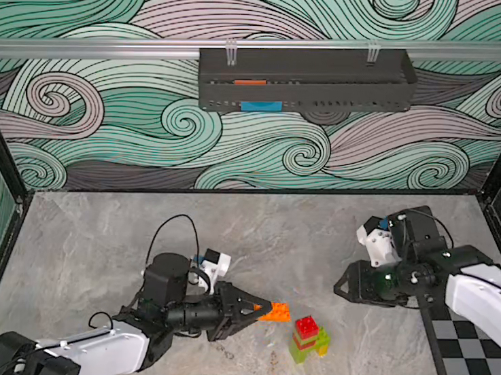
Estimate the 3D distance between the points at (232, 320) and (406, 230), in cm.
29.6
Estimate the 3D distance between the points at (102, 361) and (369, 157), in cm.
86.1
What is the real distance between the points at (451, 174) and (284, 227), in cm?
45.4
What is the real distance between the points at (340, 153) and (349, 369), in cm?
52.2
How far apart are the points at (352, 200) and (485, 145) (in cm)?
33.3
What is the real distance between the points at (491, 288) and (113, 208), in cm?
87.4
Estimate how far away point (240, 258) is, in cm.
110.8
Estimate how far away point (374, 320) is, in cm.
100.5
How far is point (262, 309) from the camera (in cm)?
82.3
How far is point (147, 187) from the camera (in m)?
1.25
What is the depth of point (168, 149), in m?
1.18
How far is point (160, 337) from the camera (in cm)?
69.8
